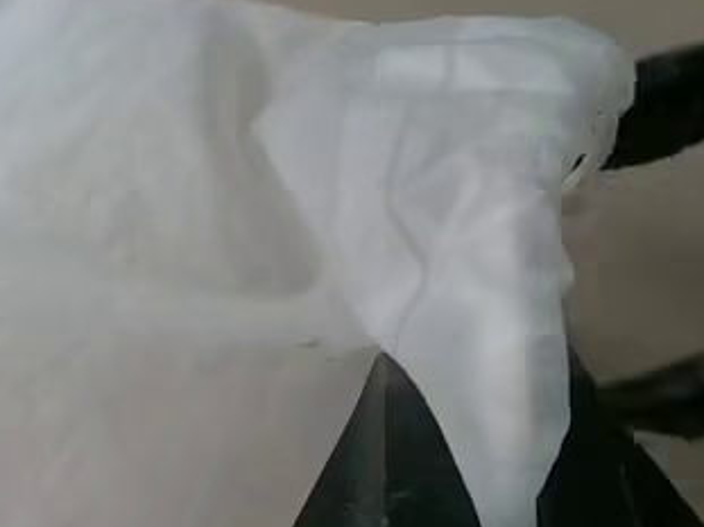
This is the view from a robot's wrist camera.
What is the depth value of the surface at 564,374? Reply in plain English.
Looking through the camera, the surface at 564,374 is about 7.0 cm away.

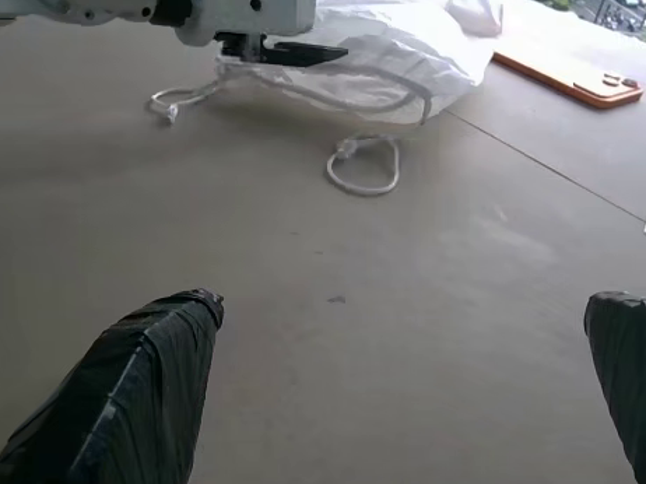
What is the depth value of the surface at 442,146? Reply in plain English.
Looking through the camera, the surface at 442,146 is about 40.0 cm away.

